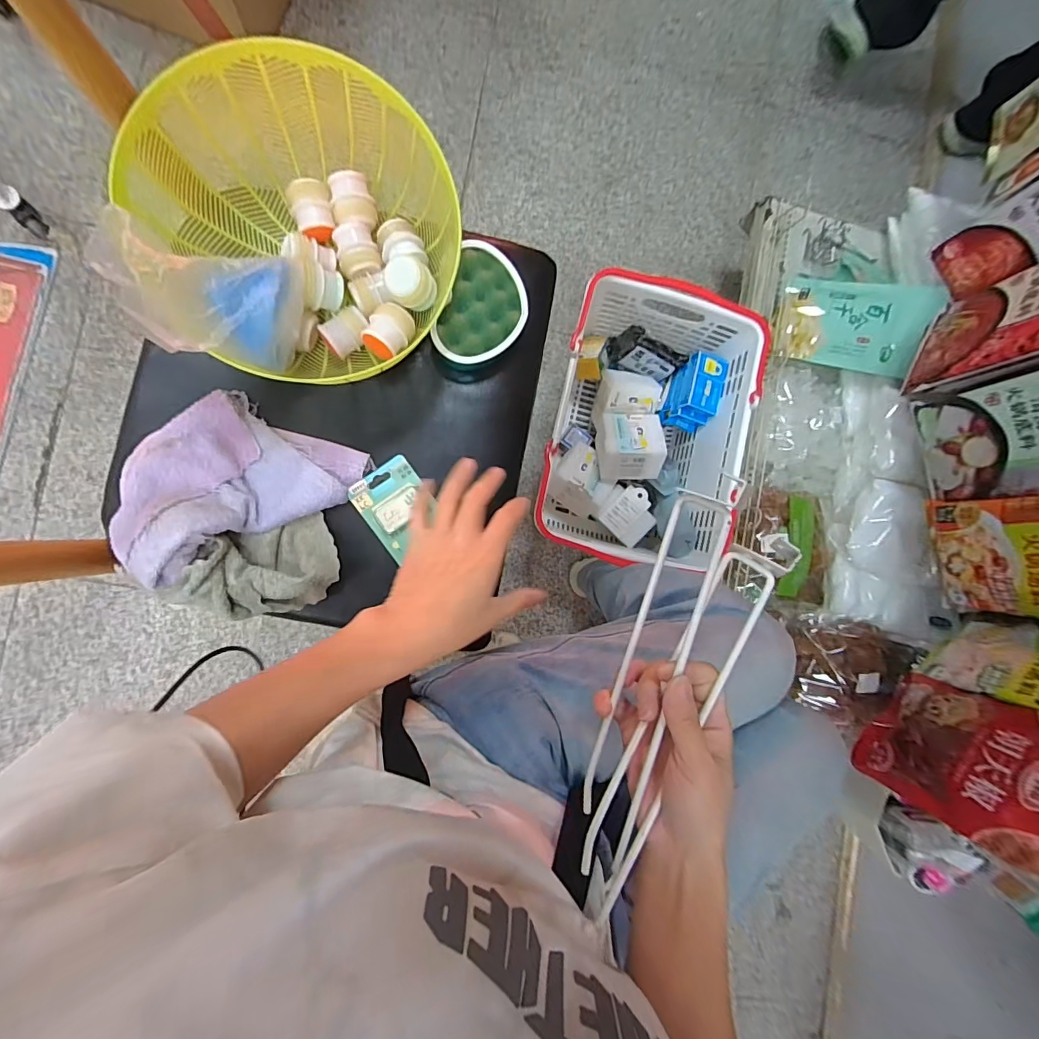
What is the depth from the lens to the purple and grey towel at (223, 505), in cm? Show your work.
Edge pixels: (119, 490), (338, 555)
Physical size across the line of sight ≈ 20.9 cm
Size in the image = √((338 - 119)² + (555 - 490)²) = 228 px
Focal length ≈ 470 px
Distance from the camera = focal length · physical size / size in the image = 470 · 20.9 / 228 = 43.1 cm
